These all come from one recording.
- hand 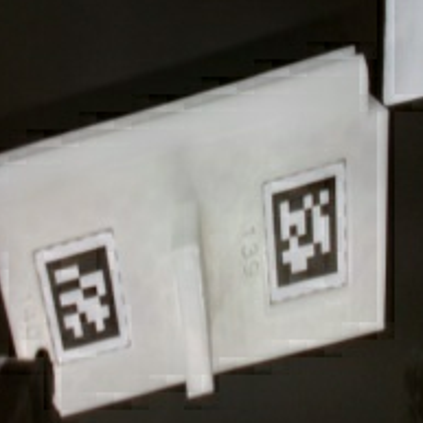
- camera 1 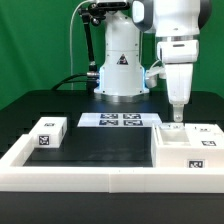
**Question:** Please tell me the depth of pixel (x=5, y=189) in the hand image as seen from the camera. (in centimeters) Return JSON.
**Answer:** {"result_cm": 10.7}

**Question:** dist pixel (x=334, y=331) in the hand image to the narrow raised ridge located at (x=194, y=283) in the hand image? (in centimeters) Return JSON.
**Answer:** {"result_cm": 5.5}

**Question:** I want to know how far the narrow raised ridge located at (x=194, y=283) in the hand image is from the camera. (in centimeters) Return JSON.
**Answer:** {"result_cm": 9.6}

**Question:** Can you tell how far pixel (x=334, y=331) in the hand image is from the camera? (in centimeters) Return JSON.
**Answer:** {"result_cm": 12.2}

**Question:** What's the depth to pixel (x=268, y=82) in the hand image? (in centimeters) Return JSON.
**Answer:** {"result_cm": 10.6}

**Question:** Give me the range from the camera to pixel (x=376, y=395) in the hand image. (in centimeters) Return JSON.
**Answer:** {"result_cm": 14.8}

